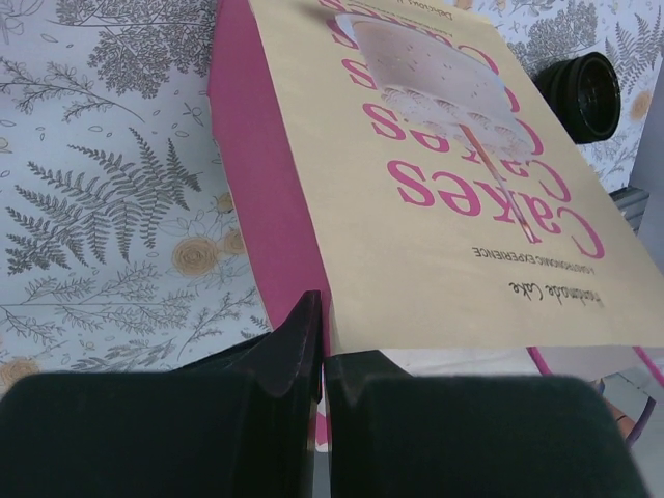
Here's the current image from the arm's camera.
Seen from the camera, the point at column 151, row 361 lies at a depth of 39.3 cm.
Seen from the camera, the point at column 609, row 45 lies at a depth of 47.6 cm.
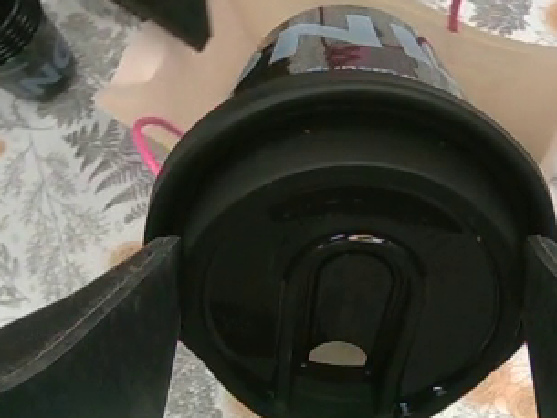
Seen from the camera, the point at column 327, row 364 lies at a depth of 15.5 cm.
Seen from the camera, the point at column 320, row 263 lies at a depth of 14.1 cm.
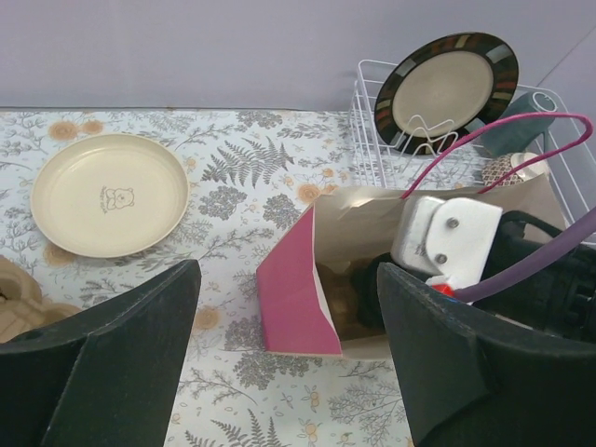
Seen from the camera, the point at column 109, row 223 lies at a depth of 48.9 cm.
Seen from the camera, the point at column 571, row 212 lies at a depth of 71.6 cm.
